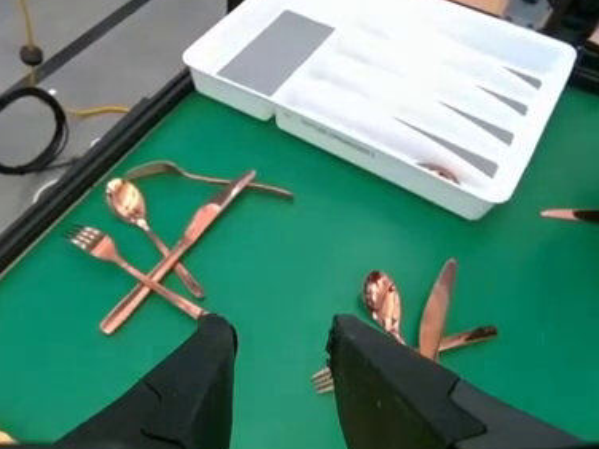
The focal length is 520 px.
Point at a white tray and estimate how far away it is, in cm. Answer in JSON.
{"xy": [411, 83], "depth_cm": 62.9}
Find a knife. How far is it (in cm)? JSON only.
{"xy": [209, 210], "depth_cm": 52.7}
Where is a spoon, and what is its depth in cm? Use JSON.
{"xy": [125, 199], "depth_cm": 52.4}
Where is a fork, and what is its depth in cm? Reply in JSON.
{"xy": [90, 239], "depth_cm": 49.1}
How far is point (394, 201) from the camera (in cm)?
55.0
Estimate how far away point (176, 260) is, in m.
0.493
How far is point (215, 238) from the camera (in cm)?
51.6
